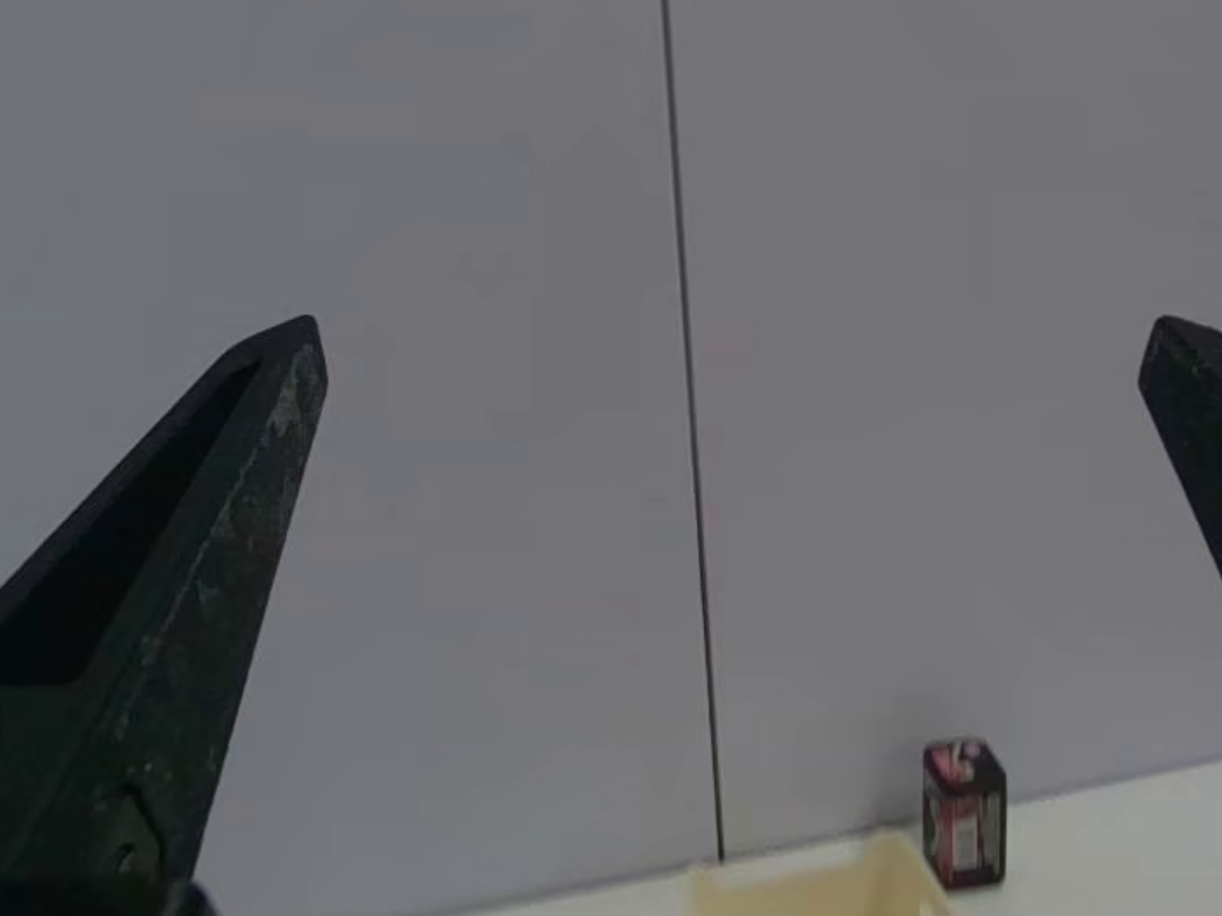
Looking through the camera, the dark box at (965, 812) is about 656 mm away.
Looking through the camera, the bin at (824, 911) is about 559 mm away.
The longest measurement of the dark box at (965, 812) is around 88 mm.
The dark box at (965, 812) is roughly 49 mm across.
